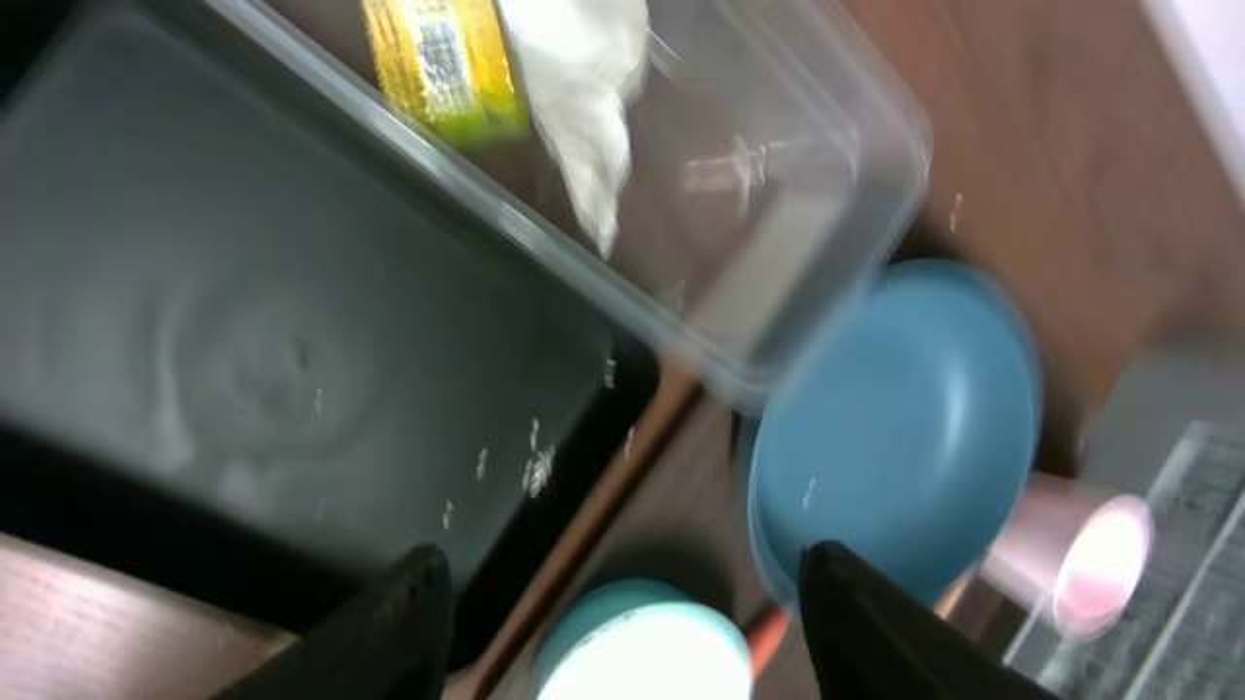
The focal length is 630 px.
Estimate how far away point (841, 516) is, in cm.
39.2
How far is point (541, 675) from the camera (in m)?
0.313
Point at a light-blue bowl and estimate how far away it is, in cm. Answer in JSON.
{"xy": [897, 438], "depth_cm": 40.1}
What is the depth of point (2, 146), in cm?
22.3
